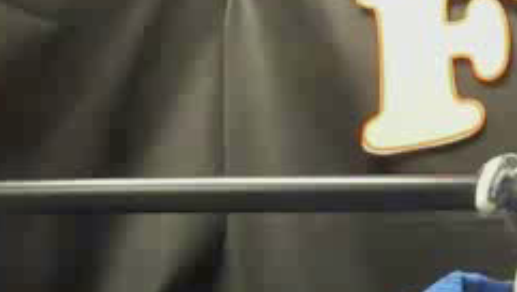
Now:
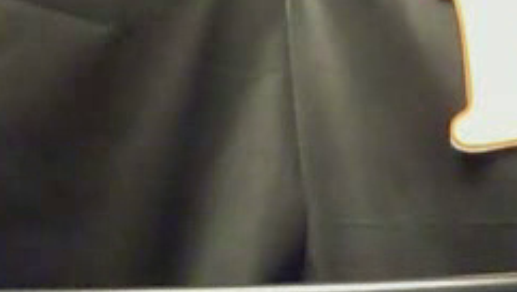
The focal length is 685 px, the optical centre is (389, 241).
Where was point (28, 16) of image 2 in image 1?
out of view
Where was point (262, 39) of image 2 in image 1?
[199, 47]
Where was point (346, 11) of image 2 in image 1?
[278, 24]
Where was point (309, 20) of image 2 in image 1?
[245, 32]
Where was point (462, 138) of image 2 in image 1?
[372, 141]
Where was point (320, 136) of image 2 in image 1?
[246, 138]
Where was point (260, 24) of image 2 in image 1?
[198, 32]
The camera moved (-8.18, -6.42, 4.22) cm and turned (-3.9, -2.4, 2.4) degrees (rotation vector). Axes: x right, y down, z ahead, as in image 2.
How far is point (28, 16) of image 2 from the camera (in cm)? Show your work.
Match in image 1: out of view, so can't triangulate
Estimated depth ≈ 57.9 cm
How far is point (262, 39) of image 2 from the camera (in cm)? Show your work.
Match in image 1: (199, 47)
Lens distortion: too large to triangulate
Estimated depth ≈ 92.3 cm
